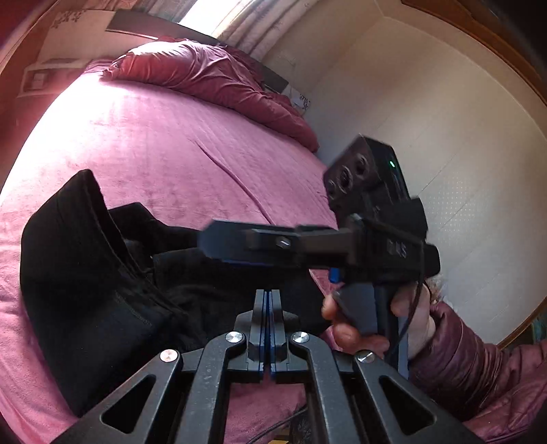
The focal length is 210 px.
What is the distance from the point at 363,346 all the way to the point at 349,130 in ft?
7.66

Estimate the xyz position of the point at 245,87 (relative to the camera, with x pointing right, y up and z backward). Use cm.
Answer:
(-13.6, 87.8, -99.6)

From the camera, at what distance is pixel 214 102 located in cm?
93.7

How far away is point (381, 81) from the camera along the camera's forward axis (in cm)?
157.5

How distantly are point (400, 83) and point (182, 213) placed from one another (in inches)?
97.16

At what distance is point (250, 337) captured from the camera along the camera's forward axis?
80 millimetres

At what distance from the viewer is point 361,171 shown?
0.14 m

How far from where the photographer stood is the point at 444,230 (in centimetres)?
139.9

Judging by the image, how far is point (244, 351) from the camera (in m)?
0.08

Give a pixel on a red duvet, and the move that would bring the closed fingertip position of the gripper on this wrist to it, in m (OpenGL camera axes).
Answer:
(212, 75), offset (-0.292, 0.882, -0.696)

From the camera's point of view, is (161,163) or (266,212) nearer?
(161,163)

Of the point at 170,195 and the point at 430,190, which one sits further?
the point at 430,190

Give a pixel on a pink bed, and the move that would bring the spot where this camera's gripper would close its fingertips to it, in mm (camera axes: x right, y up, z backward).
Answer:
[164,143], offset (-257, 268, -308)

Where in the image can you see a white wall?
(427, 102)

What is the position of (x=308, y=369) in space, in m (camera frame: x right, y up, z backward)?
(0.015, -0.049, -0.067)

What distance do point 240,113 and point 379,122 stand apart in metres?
1.52

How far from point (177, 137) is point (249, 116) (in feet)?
2.54

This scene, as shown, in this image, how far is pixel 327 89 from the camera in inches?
79.94

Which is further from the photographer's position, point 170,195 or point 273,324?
point 170,195

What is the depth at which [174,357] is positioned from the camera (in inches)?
2.48
